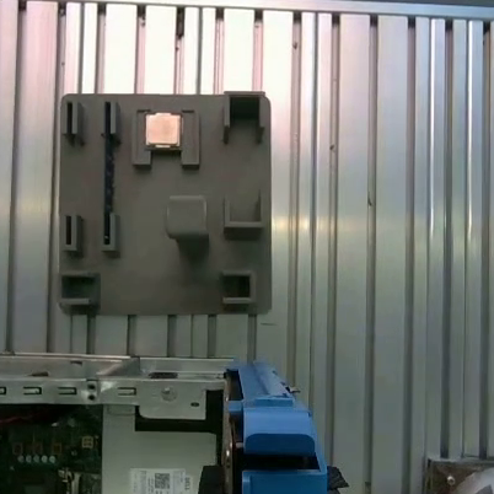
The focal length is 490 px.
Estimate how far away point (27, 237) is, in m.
0.482
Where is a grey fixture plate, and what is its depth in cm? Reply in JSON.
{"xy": [196, 187], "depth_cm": 48.0}
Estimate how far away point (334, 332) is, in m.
0.490
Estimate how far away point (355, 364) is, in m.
0.489
